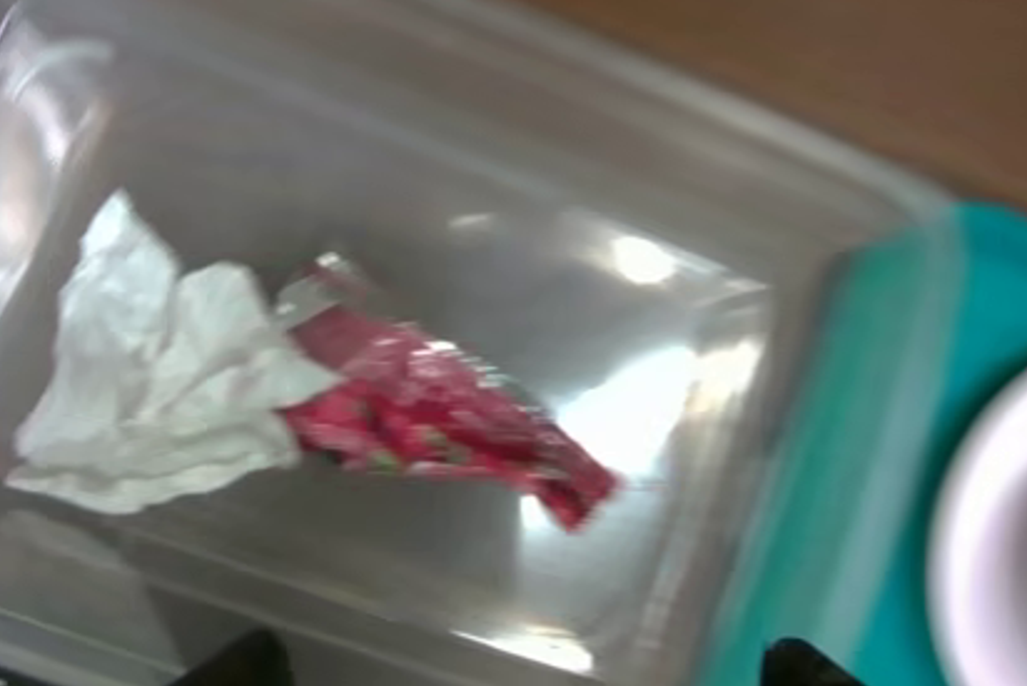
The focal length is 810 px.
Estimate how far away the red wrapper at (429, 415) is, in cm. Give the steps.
True size ≈ 4.6 cm
Edge pixels: (390, 470), (472, 357)
Size in pixels = √((472 − 390)² + (470 − 357)²) = 140 px
Distance = focal length × true size / size in pixels = 810 × 4.6 / 140 = 26.6 cm
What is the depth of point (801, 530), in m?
0.307
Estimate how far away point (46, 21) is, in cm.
28.2
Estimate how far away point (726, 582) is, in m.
0.304
